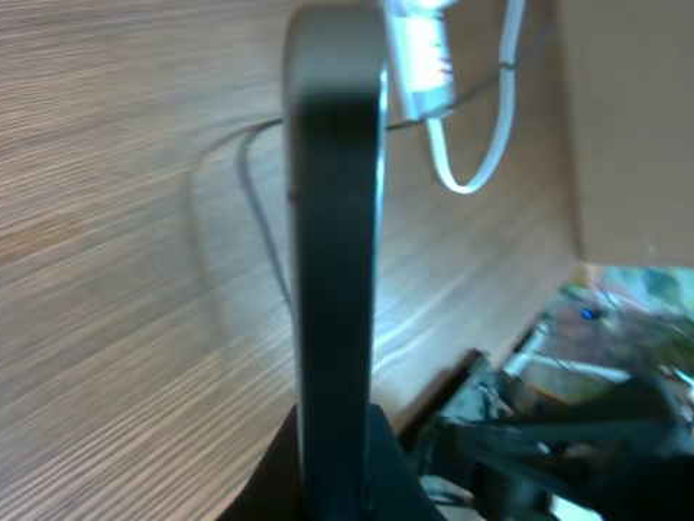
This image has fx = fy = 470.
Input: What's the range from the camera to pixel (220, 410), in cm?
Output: roughly 37.2 centimetres
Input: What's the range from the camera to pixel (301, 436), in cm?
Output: roughly 6.1 centimetres
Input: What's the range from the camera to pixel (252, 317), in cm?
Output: roughly 38.6 centimetres
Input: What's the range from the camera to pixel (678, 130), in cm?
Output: roughly 70.7 centimetres
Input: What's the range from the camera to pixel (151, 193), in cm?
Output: roughly 32.1 centimetres
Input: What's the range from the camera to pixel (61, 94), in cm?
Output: roughly 27.9 centimetres
